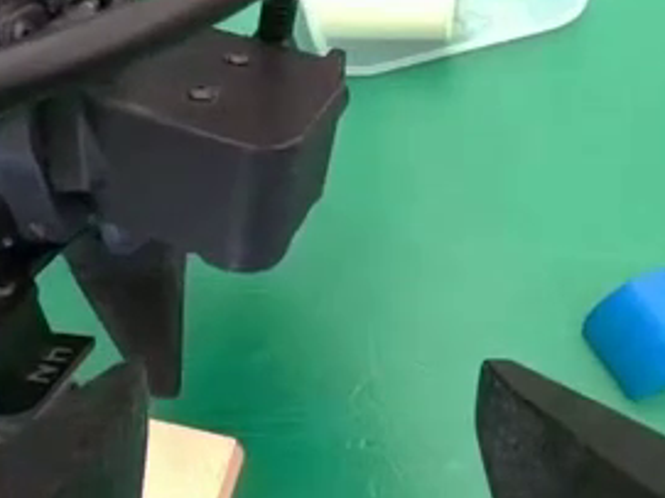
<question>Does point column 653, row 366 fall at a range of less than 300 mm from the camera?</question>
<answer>Yes.</answer>
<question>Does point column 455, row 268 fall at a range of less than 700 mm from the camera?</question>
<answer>Yes.</answer>
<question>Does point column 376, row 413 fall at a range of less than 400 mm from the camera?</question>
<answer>Yes.</answer>
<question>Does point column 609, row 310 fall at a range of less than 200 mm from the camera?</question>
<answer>No.</answer>
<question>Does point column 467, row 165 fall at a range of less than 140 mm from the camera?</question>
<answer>No.</answer>
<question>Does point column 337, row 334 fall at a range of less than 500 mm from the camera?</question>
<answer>Yes.</answer>
